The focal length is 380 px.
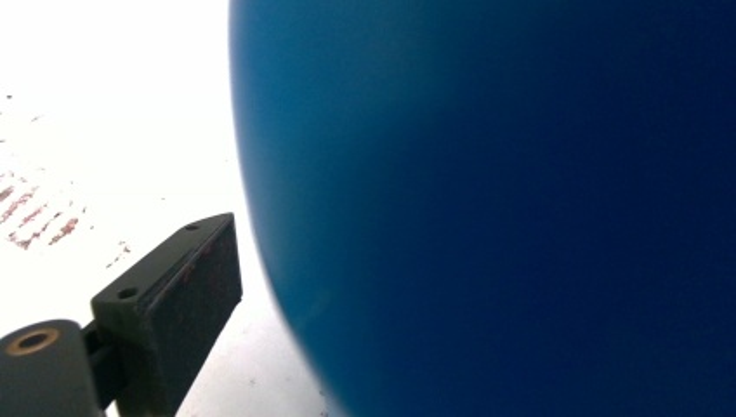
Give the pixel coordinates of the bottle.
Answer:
(486, 200)

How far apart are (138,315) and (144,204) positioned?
0.516 feet

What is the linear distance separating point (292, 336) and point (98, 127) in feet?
0.591

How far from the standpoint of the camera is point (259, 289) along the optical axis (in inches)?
6.78

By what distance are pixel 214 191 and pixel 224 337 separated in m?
0.080

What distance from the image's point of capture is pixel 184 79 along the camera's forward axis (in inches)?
10.13

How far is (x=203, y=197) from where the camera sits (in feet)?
0.659

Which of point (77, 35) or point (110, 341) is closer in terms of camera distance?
point (110, 341)

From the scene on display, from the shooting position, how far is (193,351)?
0.077 m

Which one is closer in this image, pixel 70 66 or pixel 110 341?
pixel 110 341

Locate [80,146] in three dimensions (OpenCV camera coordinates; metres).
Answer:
(-0.167, -0.036, 0.218)

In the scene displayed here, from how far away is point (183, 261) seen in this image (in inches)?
2.98

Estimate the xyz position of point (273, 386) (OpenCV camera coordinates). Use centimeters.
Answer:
(-3.7, 7.1, 14.9)

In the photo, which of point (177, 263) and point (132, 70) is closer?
point (177, 263)

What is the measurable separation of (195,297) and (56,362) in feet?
0.082

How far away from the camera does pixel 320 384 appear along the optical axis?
0.151 metres

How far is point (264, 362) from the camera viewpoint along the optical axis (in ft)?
0.506

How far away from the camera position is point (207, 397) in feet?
0.478
